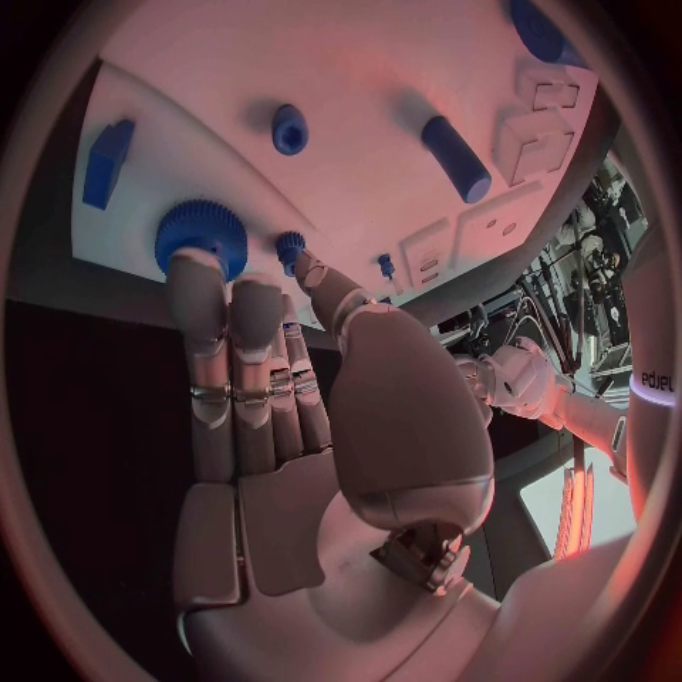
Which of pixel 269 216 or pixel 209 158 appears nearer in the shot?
pixel 209 158

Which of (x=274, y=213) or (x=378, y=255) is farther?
(x=378, y=255)

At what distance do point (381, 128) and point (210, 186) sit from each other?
0.09m

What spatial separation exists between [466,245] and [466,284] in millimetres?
191

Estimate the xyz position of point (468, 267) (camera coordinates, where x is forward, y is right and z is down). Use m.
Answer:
(0.265, 0.220, -0.098)

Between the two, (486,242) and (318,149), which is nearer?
(318,149)

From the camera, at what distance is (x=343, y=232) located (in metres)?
0.14

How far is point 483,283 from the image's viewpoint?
372 millimetres

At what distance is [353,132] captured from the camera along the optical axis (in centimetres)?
7.3

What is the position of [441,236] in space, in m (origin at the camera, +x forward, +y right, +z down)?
(0.169, 0.109, -0.087)

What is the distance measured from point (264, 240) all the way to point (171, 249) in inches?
2.55

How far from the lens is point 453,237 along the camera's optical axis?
18.1cm

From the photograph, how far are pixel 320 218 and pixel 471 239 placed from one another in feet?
0.62

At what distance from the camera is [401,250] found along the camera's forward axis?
0.619ft

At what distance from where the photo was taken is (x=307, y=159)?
3.12 inches

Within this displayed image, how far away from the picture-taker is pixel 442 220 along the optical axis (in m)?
0.15

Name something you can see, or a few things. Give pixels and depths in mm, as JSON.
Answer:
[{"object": "small round knob", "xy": [290, 128], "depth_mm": 50}, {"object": "blue toothed gear", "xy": [201, 236], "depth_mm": 86}]

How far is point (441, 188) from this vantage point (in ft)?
0.40
